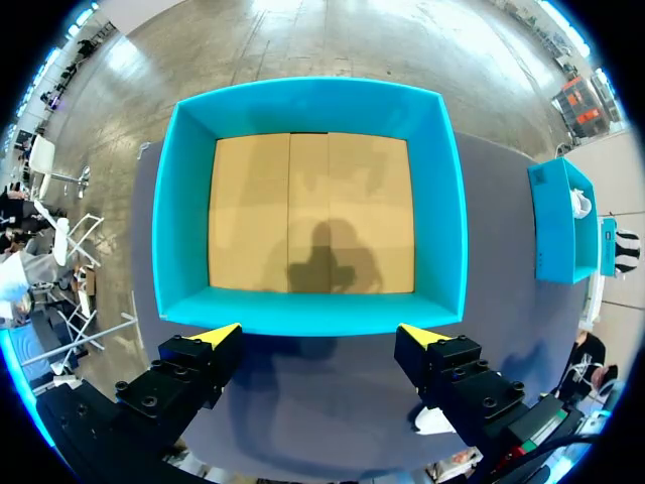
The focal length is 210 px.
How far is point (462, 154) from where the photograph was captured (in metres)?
0.343

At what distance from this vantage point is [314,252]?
0.336 m

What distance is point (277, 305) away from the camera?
0.276m

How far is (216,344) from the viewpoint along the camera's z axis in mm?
78

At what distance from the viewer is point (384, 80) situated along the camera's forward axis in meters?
1.088

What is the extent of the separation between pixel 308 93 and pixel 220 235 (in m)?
0.264

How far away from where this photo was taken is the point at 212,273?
336 millimetres

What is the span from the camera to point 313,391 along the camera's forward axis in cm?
34.3

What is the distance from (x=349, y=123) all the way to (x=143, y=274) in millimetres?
503

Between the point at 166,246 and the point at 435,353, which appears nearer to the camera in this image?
the point at 435,353

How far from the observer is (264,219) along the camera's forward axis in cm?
33.6

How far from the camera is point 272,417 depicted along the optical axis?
34.2cm

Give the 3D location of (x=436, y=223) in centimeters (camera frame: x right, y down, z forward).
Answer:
(16.0, -3.3, 26.3)

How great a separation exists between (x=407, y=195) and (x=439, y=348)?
31.5cm

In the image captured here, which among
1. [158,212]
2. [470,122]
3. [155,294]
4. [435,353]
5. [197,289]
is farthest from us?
[470,122]

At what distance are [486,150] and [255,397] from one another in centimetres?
74.0

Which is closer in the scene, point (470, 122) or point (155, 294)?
point (155, 294)

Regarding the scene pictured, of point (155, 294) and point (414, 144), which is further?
point (155, 294)

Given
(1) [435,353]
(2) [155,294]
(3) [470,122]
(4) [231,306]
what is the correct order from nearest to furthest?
(1) [435,353], (4) [231,306], (2) [155,294], (3) [470,122]

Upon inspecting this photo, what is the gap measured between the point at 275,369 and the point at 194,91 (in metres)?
1.778

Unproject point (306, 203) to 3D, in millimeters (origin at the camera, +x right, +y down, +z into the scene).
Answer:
(-22, -70, 336)

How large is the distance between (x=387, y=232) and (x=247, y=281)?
0.803 ft

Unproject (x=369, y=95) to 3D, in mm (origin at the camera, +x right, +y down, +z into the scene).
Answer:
(65, -203, 227)
